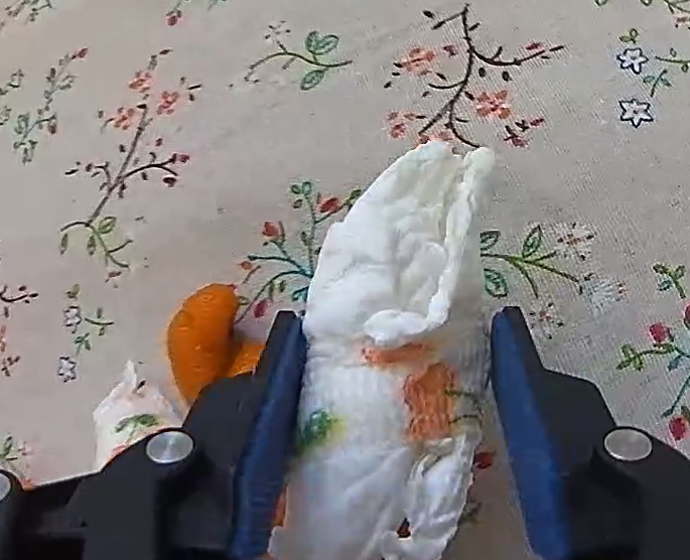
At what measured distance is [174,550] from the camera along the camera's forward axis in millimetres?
68

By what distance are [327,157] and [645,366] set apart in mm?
108

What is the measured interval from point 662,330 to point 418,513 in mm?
78

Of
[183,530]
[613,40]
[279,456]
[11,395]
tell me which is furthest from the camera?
[11,395]

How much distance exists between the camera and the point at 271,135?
19.4 cm

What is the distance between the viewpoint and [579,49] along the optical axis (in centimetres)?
16.5

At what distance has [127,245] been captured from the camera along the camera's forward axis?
0.206m

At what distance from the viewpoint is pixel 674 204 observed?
14.4 cm

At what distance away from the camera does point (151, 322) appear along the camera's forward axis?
0.197 meters

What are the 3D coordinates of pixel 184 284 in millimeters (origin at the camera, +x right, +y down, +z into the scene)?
(-51, 2, 195)

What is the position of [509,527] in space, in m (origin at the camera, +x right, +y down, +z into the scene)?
(0.038, 0.062, 0.141)

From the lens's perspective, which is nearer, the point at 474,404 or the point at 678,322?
the point at 474,404

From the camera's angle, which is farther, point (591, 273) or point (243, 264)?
point (243, 264)

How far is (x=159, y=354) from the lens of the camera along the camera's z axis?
194 mm

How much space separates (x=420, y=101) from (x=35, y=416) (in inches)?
7.01

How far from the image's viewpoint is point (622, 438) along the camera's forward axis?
0.250ft

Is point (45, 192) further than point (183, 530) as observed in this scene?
Yes

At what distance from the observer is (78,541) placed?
0.070 metres

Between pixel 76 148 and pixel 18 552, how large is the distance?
193mm

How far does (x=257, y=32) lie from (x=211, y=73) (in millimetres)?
22

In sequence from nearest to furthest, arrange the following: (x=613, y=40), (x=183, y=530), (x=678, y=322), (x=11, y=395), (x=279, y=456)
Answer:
1. (x=183, y=530)
2. (x=279, y=456)
3. (x=678, y=322)
4. (x=613, y=40)
5. (x=11, y=395)

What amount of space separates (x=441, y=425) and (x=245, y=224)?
0.340 feet

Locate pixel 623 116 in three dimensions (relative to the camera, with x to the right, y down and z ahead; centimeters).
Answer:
(7.7, -4.4, 15.5)
